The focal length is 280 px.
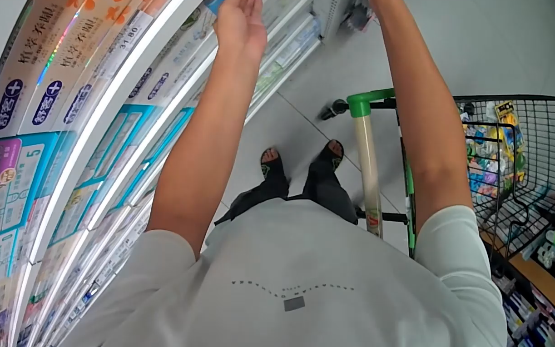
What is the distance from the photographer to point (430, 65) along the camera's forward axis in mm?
282

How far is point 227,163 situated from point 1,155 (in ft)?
0.964

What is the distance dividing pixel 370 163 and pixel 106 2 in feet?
1.288

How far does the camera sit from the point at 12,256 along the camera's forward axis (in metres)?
0.343

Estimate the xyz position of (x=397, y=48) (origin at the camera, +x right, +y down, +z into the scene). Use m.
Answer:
(0.153, -0.149, 0.296)

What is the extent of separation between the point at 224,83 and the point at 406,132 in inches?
9.30

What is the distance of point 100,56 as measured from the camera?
0.254 meters

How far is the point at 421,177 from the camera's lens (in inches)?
12.27

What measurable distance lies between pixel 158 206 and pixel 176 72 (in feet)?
0.900

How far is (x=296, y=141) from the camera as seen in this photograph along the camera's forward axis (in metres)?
1.304

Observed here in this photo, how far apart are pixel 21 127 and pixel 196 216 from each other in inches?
9.45

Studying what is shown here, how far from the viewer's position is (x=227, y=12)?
0.994 ft

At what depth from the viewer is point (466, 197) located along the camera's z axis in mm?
268

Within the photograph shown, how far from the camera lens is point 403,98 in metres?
0.317

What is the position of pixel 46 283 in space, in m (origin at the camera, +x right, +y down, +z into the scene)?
(-0.739, 0.389, 0.626)

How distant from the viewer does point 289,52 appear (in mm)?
963

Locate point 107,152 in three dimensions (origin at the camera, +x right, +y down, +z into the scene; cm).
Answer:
(-32.7, -3.8, 46.6)
